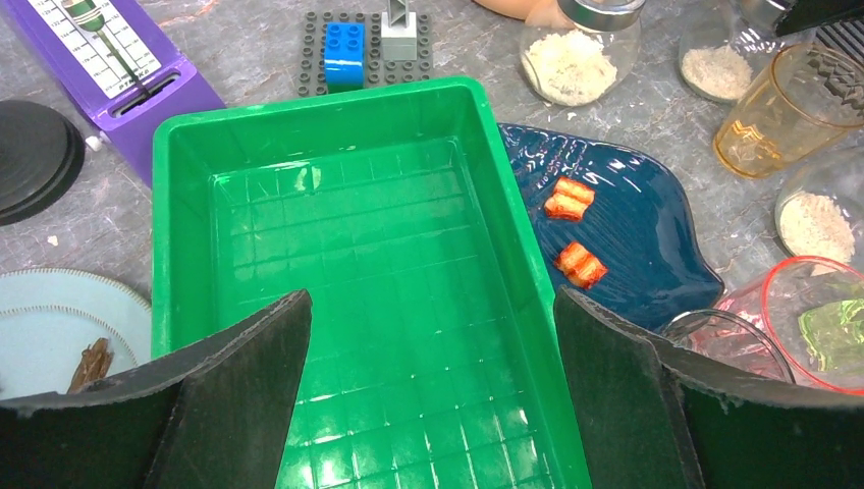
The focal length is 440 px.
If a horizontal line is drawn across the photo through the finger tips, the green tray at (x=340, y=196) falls above it.
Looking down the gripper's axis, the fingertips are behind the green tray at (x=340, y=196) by 18.6cm.
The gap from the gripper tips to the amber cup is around 34.0cm.
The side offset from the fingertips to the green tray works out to 7.9cm to the left.
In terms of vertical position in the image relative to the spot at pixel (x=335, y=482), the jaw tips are further up.
